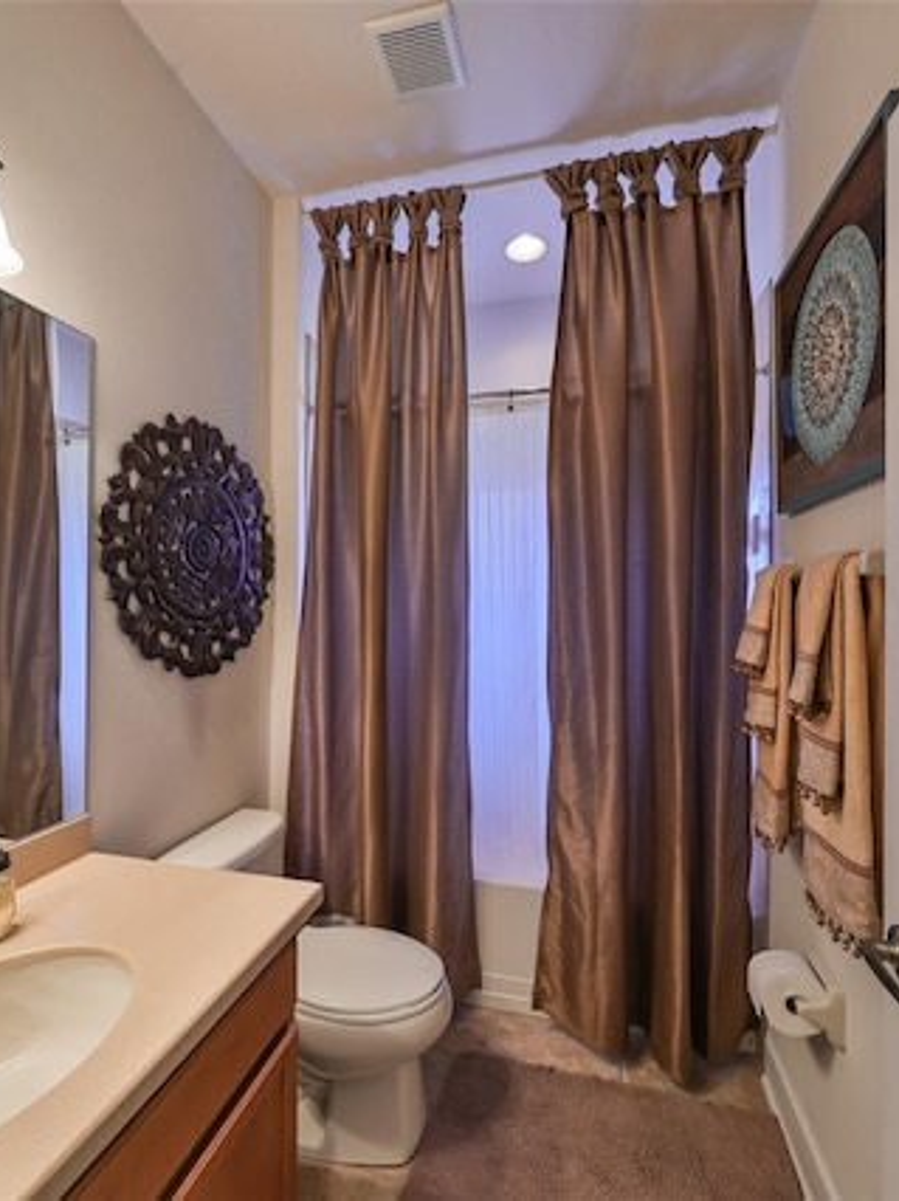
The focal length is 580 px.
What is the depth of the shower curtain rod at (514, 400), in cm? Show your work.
Endpoints: (468, 402), (548, 397)
True size ≈ 25.6 cm
Size in the image = √((548 − 468)² + (402 − 397)²) = 80 px
Distance = focal length × true size ÷ size in the image = 580 × 25.6 ÷ 80 = 185.6 cm
